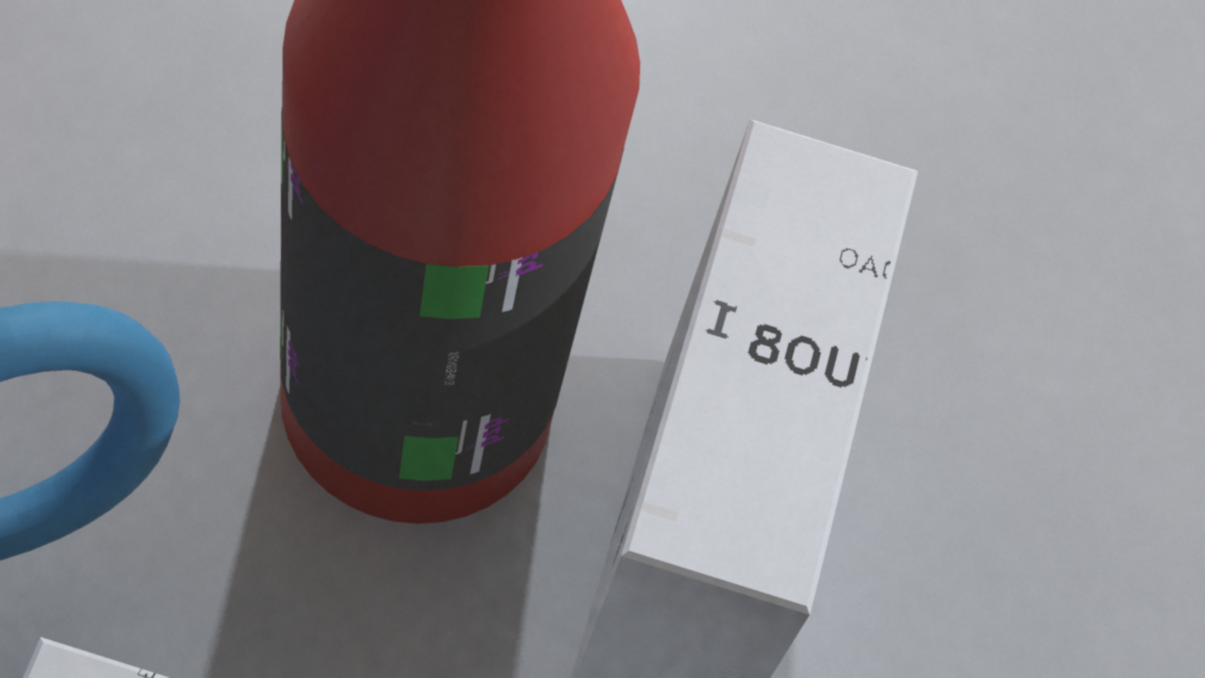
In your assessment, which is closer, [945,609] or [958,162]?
[945,609]

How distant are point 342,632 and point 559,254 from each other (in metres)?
0.10

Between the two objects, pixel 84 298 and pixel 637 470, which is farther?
pixel 84 298

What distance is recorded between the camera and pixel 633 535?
298mm

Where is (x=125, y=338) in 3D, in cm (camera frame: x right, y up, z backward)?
(-6.8, 0.0, -30.7)

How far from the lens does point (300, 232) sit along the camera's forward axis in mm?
318

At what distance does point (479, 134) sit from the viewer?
0.28m

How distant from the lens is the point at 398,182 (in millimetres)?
287

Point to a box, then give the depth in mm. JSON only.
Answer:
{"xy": [751, 417], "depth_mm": 309}

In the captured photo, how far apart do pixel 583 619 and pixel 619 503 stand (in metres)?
0.02

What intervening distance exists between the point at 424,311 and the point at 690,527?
0.167ft

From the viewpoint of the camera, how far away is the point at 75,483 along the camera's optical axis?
0.34 metres

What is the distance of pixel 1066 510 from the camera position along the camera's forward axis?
1.324 ft

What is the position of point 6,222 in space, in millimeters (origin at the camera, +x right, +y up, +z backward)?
(-111, 22, -402)

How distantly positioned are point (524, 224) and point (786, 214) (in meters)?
0.05

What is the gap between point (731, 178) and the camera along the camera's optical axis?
33.6 cm

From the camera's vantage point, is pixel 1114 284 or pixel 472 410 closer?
pixel 472 410

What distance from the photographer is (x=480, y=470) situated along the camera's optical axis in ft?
1.21
